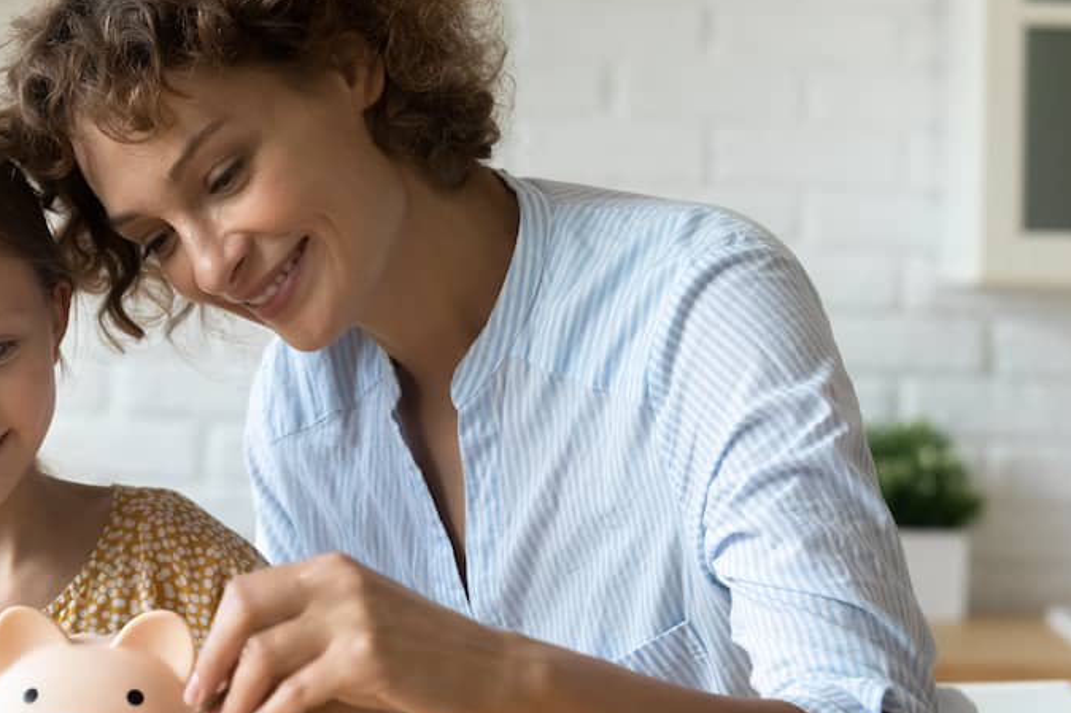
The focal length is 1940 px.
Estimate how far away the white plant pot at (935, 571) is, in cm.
265.0
